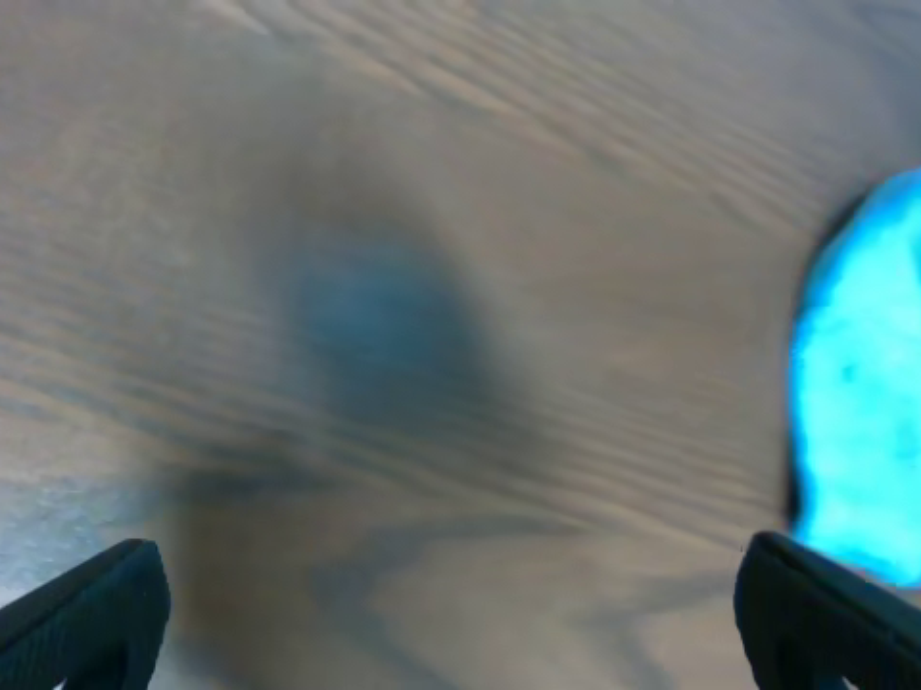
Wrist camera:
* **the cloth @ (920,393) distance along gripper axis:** 21.9 centimetres
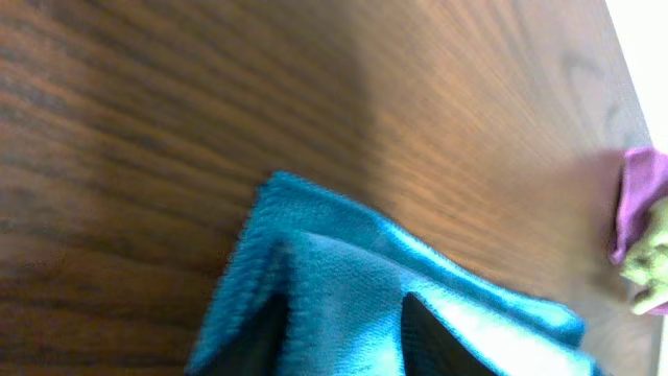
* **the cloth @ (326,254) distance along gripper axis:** 0.8 centimetres
